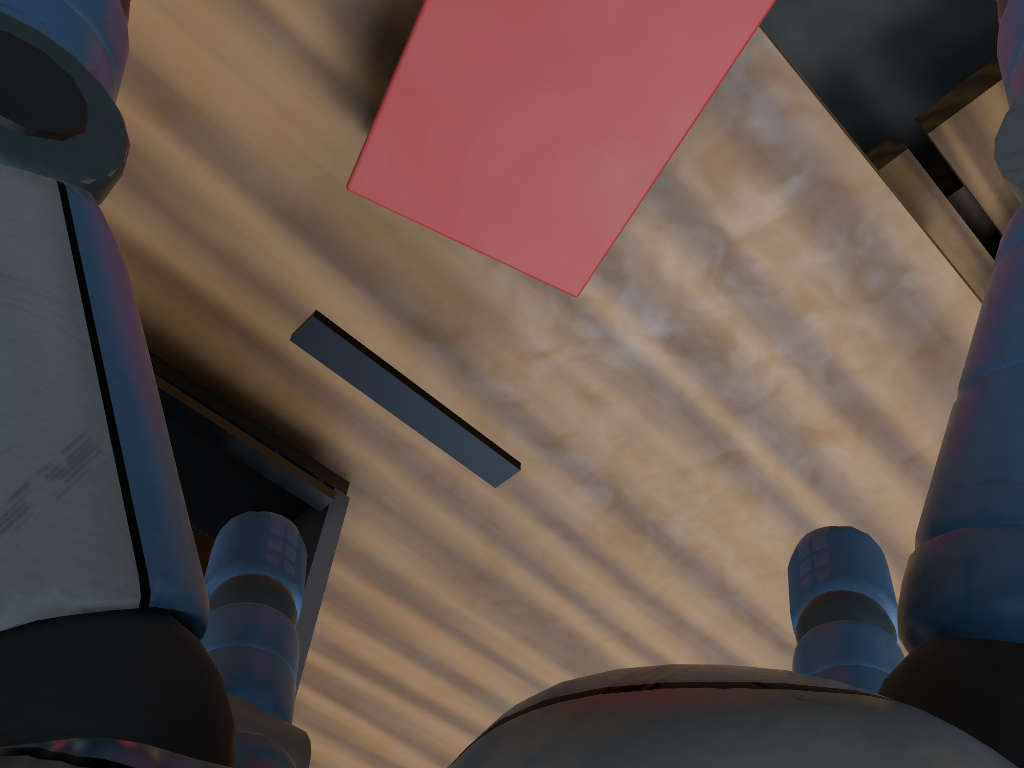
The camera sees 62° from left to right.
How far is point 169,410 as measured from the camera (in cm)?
49.4

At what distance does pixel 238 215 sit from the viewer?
0.455 metres

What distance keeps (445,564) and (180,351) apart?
243 mm

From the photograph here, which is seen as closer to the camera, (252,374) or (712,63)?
(712,63)

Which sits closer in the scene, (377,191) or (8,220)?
(8,220)

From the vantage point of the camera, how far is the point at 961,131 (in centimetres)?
101.3

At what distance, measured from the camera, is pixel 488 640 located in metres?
0.679

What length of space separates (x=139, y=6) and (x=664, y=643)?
1.827ft

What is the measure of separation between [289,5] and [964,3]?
1034mm

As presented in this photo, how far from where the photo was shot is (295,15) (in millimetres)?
390

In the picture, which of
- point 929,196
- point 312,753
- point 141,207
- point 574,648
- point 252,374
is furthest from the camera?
point 929,196

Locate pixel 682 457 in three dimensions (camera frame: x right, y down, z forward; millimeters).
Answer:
(111, 48, 548)

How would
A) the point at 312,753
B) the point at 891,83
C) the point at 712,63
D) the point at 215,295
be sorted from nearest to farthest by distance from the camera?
the point at 712,63 → the point at 215,295 → the point at 312,753 → the point at 891,83

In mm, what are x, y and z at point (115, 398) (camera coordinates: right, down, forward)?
(-29, 1, 61)

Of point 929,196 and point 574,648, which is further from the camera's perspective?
point 929,196

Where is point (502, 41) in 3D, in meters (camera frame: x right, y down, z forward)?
(-0.004, -0.136, 0.335)

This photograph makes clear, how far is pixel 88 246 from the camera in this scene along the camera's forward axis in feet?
0.222

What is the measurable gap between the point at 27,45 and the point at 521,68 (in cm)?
28.7

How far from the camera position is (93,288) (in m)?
0.066

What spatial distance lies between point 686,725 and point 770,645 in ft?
2.266

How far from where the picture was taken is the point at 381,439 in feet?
1.805

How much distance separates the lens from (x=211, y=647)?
15.6cm

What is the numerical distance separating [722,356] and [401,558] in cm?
28.0
